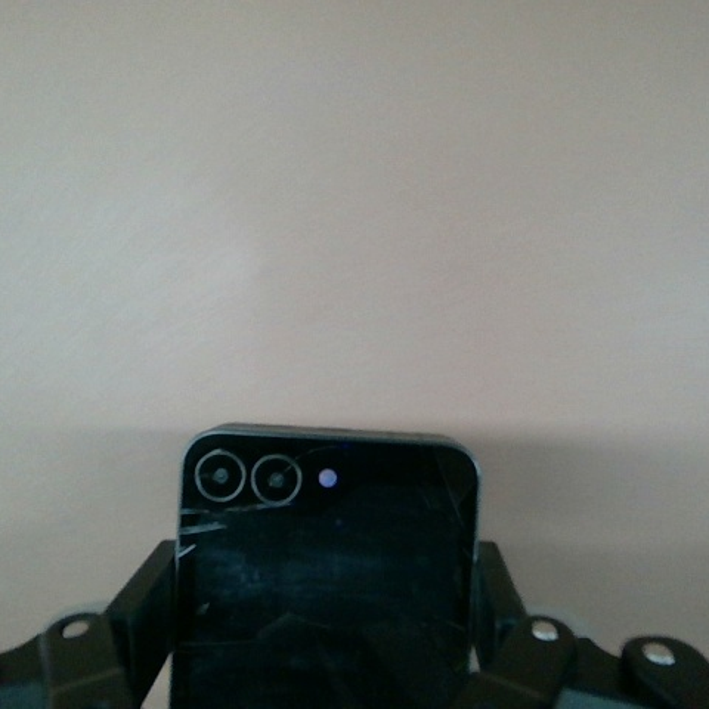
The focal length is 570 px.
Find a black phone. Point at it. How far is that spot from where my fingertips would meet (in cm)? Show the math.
Where the fingertips would meet: at (332, 564), depth ≈ 16.4 cm
Black phone: at (328, 539), depth ≈ 13.7 cm
Forward = object depth - fingertip depth = 13.7 - 16.4 = -2.7 cm
Right of the fingertips ≈ 0.1 cm
Down from the fingertips ≈ -1.6 cm
Total distance = √(forward² + right² + down²) = √((-2.7)² + 0.1² + (-1.6)²) = 3.1 cm
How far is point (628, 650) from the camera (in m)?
0.10
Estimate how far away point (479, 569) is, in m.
0.14
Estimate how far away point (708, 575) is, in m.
0.24
